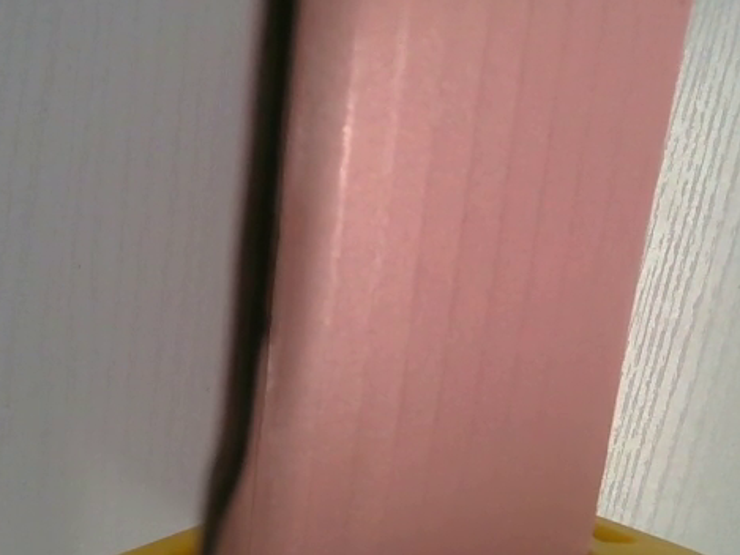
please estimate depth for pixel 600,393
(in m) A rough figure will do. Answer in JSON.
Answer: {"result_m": 0.07}
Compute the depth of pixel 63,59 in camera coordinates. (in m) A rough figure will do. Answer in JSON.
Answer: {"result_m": 0.16}
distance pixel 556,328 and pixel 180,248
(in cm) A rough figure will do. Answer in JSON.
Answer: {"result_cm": 12}
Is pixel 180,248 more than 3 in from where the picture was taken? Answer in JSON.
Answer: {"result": true}
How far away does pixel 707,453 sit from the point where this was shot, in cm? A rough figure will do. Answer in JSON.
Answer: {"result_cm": 17}
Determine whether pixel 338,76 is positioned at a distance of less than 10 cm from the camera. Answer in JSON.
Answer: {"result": true}
